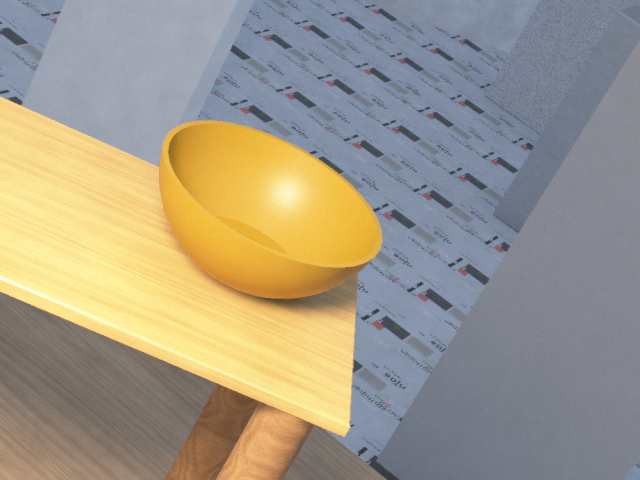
Q1. How far does the camera sit from the surface at <605, 41>? (in mm)
A1. 3102mm.

Q2. How much farther into the scene does the surface at <24, 308> lie than the bowl located at <263, 210>? (in mm)
A2. 298mm.

Q3. Now determine: the surface at <165, 305> or the surface at <456, 47>, which is farther from the camera?
A3. The surface at <456, 47>.

Q4. Using depth, how far is the surface at <45, 243> from the surface at <165, 305>? (in mm)
A4. 64mm.

Q5. Can you estimate how far the bowl located at <263, 210> is from the surface at <202, 363>? (in mm)
A5. 141mm.

